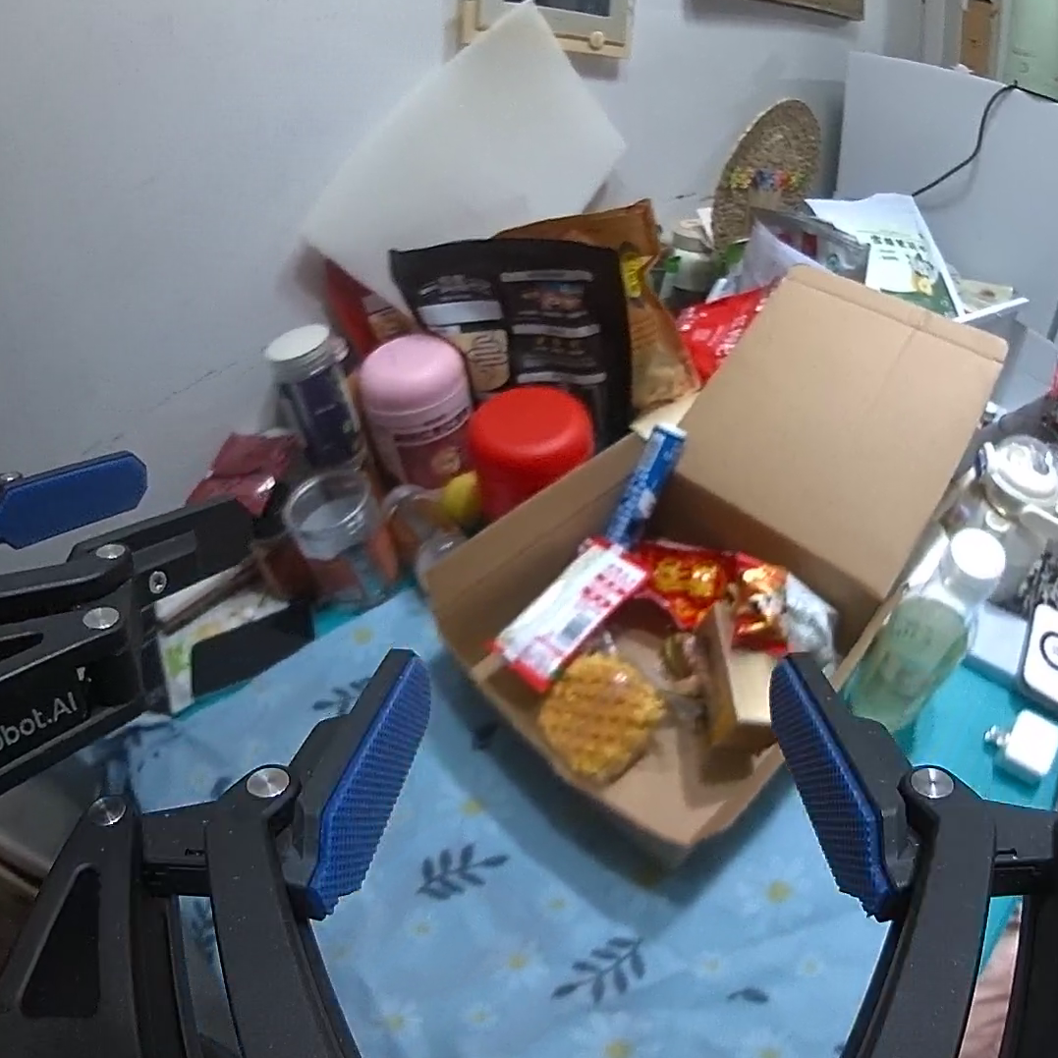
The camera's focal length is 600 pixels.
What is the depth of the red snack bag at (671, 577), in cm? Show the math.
Actual size ≈ 6.2 cm
Edge pixels: (653, 600), (698, 547)
Size in pixels = √((698 − 653)² + (600 − 547)²) = 70 px
Distance from the camera = focal length × actual size / size in pixels = 600 × 6.2 / 70 = 53.1 cm
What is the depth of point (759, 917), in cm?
32.0
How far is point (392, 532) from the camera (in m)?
0.54
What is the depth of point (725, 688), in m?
0.37
